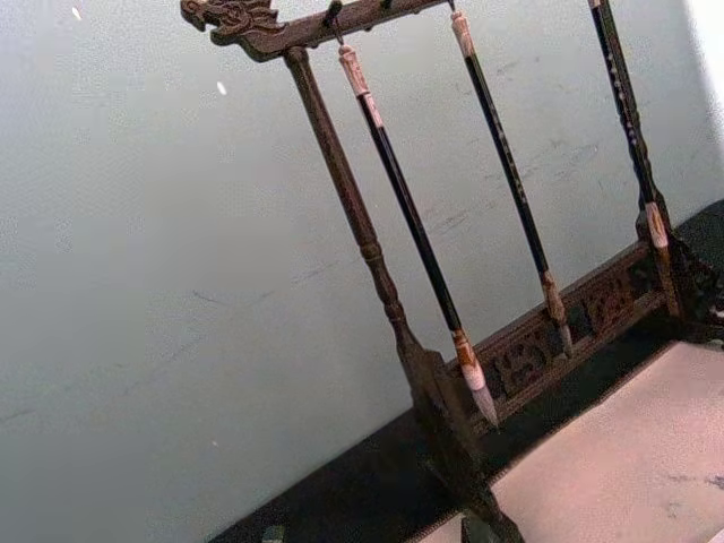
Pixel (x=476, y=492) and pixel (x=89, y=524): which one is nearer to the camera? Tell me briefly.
Measured from the camera, the closer of pixel (x=476, y=492) and pixel (x=89, y=524) is pixel (x=476, y=492).
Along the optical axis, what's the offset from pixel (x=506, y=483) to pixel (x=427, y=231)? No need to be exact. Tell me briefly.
Measured from the camera, pixel (x=427, y=231) sits behind pixel (x=506, y=483) by 118 millimeters.
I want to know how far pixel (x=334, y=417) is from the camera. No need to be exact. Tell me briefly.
Along the camera's viewing axis, pixel (x=334, y=417) is 408 millimeters out.
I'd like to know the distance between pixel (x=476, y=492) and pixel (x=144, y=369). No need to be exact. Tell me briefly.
Taking depth into account, pixel (x=476, y=492) and pixel (x=144, y=369) are 265 millimeters apart.
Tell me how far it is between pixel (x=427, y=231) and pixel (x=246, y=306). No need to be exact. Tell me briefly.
The real-world distance between pixel (x=427, y=231) and pixel (x=246, y=306) is approximately 183 millimeters.
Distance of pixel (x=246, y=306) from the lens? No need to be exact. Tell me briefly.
From where the picture was taken, pixel (x=246, y=306) is about 380 millimeters away.
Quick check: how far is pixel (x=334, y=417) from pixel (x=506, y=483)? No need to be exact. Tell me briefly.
As the crow flies, pixel (x=334, y=417) to pixel (x=506, y=483) is 159 millimeters.
